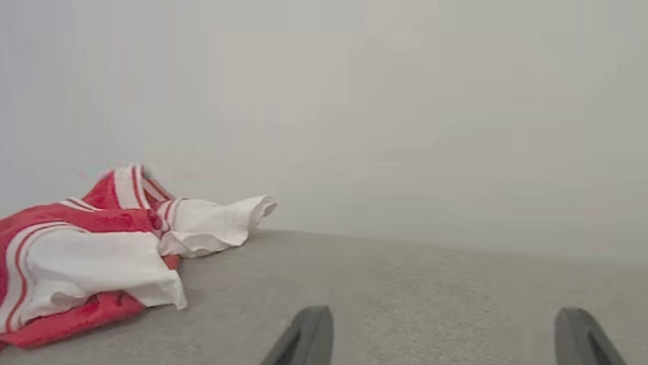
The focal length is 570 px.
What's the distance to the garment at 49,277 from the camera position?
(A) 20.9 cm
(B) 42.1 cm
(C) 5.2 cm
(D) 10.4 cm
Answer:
B
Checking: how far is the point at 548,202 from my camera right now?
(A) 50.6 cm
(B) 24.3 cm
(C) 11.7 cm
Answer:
A
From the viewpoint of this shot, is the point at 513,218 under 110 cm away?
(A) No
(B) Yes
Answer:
B
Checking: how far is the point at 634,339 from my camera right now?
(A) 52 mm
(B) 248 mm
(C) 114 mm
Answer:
B
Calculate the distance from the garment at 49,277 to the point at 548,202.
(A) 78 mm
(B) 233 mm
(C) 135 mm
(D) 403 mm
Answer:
D
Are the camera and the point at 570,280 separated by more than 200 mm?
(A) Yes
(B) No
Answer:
A
